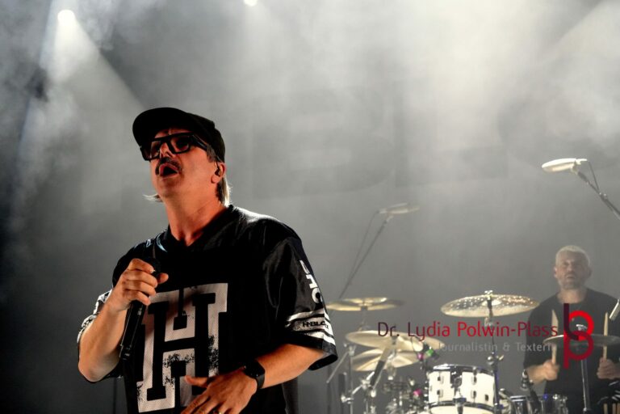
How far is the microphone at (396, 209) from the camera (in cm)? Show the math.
Edges: (378, 212), (418, 206)
Physical size across the line of sight ≈ 21.6 cm
Size in the image = √((418 − 378)² + (212 − 206)²) = 40 px
Focal length ≈ 1360 px
Distance from the camera = focal length × physical size / size in the image = 1360 × 21.6 / 40 = 734.4 cm
